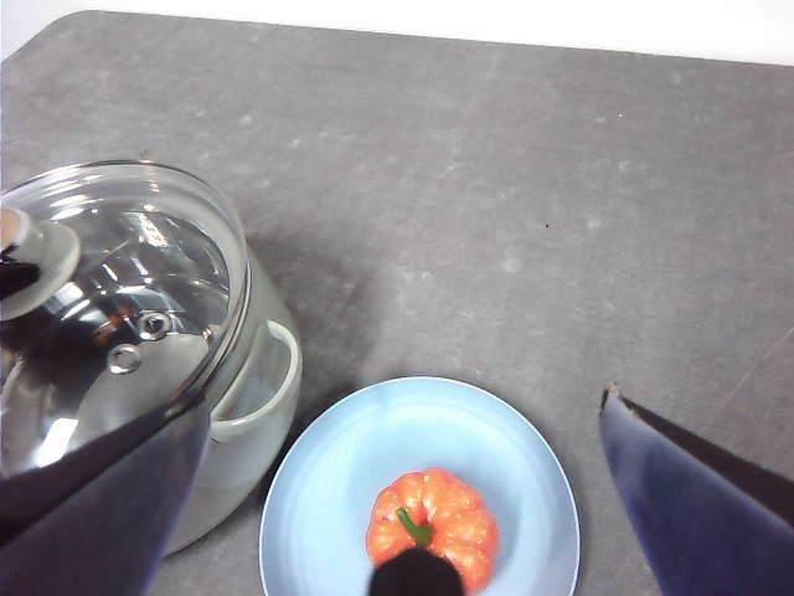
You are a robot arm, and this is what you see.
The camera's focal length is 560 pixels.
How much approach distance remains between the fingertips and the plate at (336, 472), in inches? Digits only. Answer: 8.2
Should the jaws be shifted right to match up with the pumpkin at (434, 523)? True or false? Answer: true
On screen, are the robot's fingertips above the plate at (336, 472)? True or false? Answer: true
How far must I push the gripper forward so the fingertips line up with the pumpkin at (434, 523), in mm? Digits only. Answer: 134
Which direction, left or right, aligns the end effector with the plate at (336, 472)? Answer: left
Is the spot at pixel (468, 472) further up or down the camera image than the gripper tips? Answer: down
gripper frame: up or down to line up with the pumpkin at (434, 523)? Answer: down
